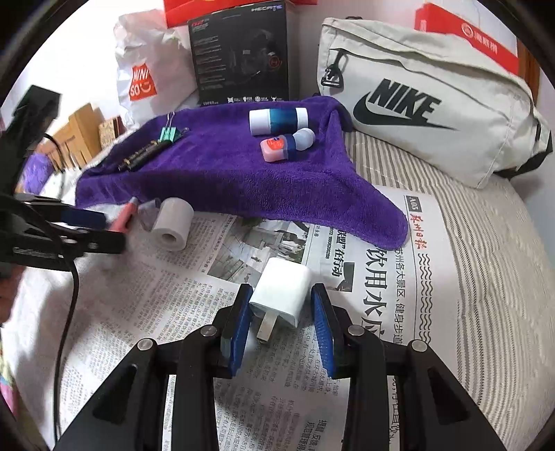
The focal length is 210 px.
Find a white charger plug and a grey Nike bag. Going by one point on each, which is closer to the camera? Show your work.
White charger plug: pixel (282, 287), depth ~ 10.5 cm
Grey Nike bag: pixel (428, 94), depth ~ 16.9 cm
Depths: 10.5 < 16.9
Closer to the camera: white charger plug
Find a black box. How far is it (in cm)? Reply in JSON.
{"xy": [245, 53], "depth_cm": 29.4}
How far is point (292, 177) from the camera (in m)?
0.143
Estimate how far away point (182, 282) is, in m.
0.134
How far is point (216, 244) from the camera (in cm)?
15.5
